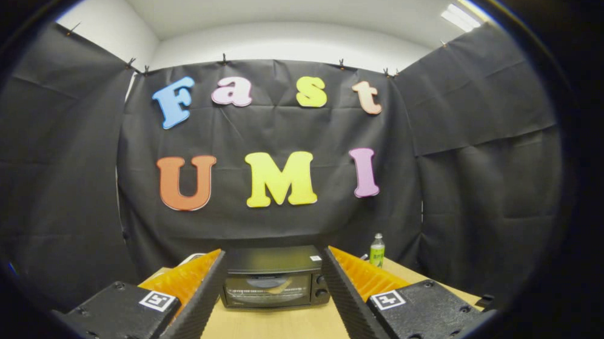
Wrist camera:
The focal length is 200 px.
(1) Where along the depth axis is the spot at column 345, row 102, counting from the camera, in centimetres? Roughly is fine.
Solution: approximately 113 cm
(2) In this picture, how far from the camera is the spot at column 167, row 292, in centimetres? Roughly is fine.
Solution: approximately 6 cm
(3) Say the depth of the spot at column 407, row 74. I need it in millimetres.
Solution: approximately 1156 mm
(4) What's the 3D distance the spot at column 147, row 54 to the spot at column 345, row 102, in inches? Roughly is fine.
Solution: approximately 66 in
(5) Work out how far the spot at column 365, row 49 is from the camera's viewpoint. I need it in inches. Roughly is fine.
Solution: approximately 55 in
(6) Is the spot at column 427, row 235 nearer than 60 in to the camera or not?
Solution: yes
